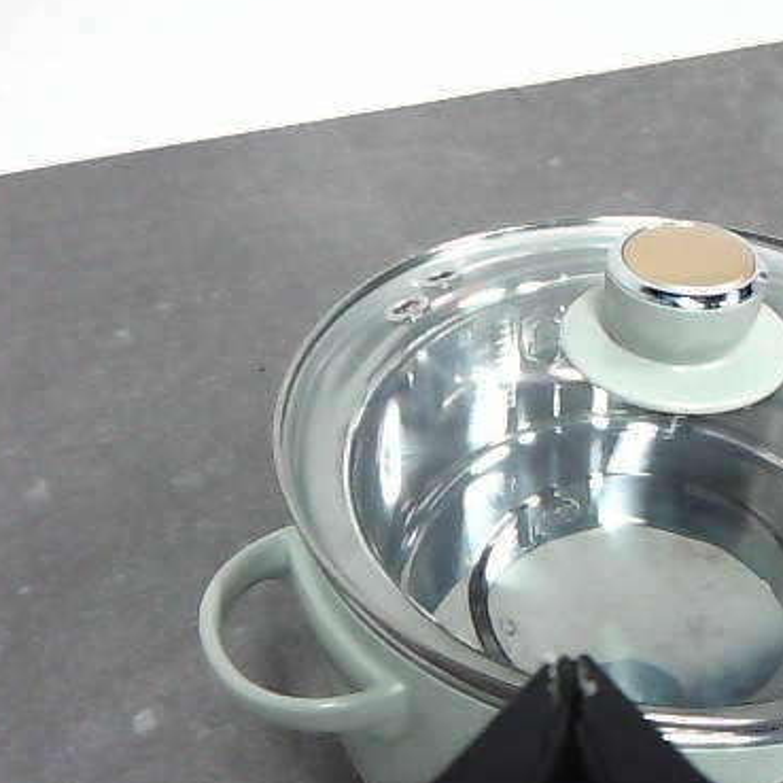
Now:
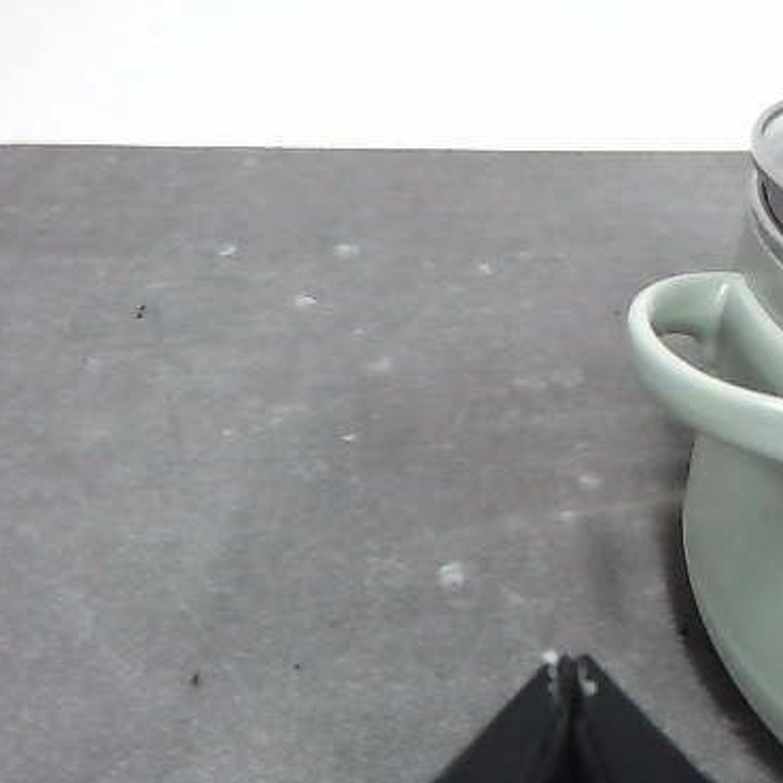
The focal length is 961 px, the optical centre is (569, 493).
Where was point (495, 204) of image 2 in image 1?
[123, 239]
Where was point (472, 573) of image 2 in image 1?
[162, 715]
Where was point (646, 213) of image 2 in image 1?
[278, 223]
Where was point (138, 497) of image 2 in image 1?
out of view
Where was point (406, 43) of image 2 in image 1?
out of view
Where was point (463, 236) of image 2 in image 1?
[96, 293]
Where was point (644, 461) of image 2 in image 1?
hidden
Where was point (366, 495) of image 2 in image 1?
[52, 654]
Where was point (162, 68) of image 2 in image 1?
out of view
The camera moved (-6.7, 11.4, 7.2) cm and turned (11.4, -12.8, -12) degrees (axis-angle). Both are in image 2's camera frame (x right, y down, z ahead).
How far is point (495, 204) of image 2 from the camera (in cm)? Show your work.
Same point in image 1: (123, 239)
Lens distortion: small
Without the rotation = (123, 239) rotated by (-11.4, 12.8, 12) degrees = (409, 389)
Shift in y = 389 - 204 = 185 px
Pixels from centre = 389 - 493 = -104 px
Depth = (focal length * move down - pixels from centre * move ahead) / shift = (961 * 11.4 - (-104) * 7.2) / 185 = (10955.4 - (-748.8)) / 185 = 11704.2 / 185 = 63.3 cm
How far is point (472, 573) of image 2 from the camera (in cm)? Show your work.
Same point in image 1: (162, 715)
Lens distortion: small
Without the rotation = (162, 715) rotated by (-11.4, 12.8, 12) degrees = (325, 835)
Shift in y = 835 - 573 = 262 px
Pixels from centre = 835 - 493 = 342 px
Depth = (focal length * move down - pixels from centre * move ahead) / shift = (961 * 11.4 - 342 * 7.2) / 262 = (10955.4 - 2462.4) / 262 = 8493 / 262 = 32.4 cm
